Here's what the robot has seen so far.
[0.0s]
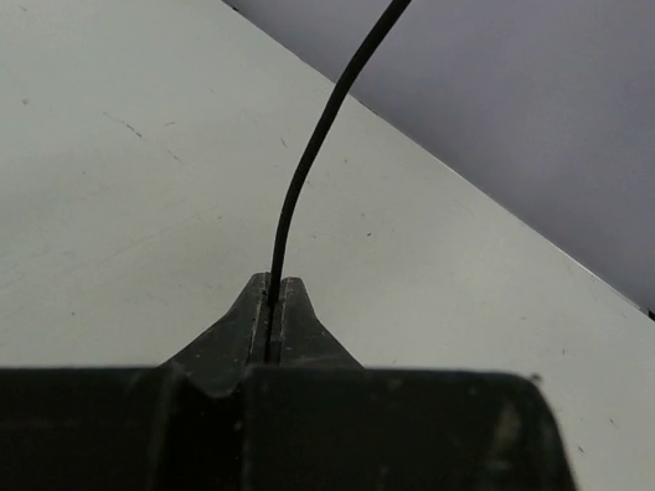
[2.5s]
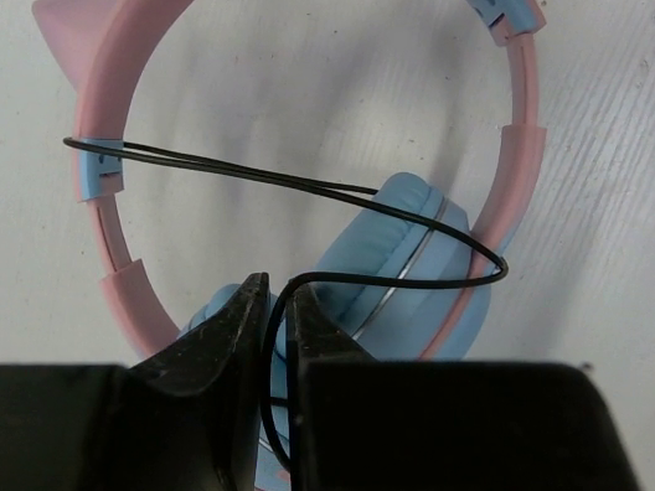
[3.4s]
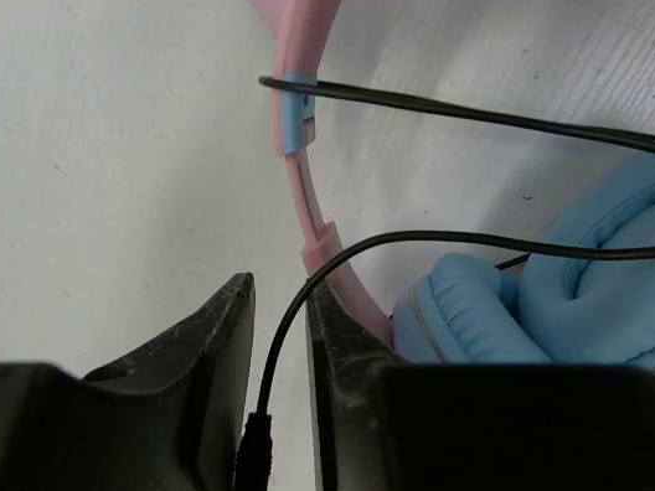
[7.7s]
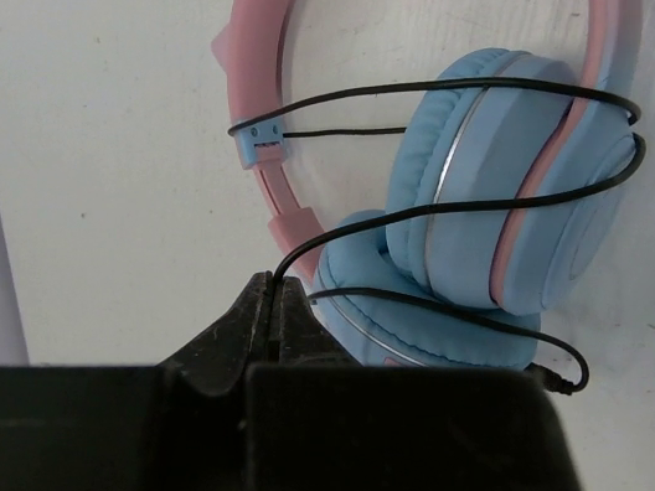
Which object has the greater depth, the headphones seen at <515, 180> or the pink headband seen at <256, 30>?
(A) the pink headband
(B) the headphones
(A)
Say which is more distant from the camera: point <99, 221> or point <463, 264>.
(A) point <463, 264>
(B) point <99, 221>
(B)
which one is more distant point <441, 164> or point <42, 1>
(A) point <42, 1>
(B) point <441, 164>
(A)
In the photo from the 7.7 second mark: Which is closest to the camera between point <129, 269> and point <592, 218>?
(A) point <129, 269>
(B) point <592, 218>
(B)
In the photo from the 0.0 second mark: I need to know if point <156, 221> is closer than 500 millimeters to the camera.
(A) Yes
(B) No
(A)
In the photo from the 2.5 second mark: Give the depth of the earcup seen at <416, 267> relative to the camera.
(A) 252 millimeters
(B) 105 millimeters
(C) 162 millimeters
(C)
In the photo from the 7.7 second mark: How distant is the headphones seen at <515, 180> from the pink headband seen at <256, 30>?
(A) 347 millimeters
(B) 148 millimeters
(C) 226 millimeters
(B)
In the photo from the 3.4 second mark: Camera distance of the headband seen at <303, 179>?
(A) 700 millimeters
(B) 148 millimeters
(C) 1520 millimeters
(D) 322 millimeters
(B)
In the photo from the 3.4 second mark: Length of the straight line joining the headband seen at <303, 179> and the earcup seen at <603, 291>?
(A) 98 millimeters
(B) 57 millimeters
(A)
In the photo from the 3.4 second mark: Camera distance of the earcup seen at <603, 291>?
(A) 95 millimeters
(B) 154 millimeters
(B)
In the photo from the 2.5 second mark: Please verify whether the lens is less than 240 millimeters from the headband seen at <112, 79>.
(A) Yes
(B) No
(A)
